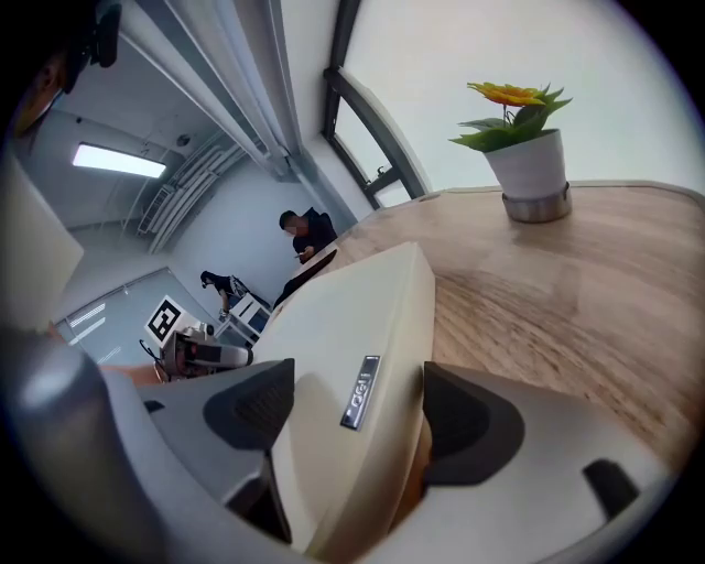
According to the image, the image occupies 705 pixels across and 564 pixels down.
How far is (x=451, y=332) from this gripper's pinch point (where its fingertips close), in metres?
0.092

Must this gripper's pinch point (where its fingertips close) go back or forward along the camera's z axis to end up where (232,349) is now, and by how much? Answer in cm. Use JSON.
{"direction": "forward", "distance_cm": 6.2}

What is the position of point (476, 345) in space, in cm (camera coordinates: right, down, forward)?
(9.1, 5.0, 10.5)

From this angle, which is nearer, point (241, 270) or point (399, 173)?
point (399, 173)

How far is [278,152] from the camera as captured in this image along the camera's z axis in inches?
67.40

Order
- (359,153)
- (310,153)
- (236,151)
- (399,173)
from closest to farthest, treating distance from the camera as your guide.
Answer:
(399,173) < (359,153) < (310,153) < (236,151)

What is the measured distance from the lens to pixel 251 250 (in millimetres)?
2727

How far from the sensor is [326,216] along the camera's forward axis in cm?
188.4

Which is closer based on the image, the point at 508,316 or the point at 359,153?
the point at 508,316

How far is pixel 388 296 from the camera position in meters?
0.110

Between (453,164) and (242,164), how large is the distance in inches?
128.37

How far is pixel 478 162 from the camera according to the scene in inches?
22.51

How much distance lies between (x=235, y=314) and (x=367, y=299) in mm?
1930

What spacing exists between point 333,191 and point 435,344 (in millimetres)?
2235

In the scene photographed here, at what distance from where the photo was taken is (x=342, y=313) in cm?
12.2

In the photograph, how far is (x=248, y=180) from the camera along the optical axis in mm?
2357

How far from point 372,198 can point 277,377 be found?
2.159 meters

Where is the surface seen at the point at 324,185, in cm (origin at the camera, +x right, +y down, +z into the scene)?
(-45.6, -135.5, 218.5)

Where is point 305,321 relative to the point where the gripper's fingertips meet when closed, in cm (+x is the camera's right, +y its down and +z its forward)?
(-3.8, -1.6, 3.6)

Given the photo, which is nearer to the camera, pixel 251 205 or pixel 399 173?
pixel 399 173

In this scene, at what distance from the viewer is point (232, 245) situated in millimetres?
2626

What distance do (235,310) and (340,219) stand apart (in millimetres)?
1948

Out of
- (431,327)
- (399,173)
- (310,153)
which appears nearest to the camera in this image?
(431,327)

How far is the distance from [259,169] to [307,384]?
3432mm

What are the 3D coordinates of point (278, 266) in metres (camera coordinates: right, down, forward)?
(-1.445, -0.256, 2.913)

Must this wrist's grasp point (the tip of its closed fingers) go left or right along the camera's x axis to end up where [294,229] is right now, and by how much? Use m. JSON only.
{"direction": "left", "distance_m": 0.599}

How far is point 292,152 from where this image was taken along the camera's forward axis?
2030 millimetres
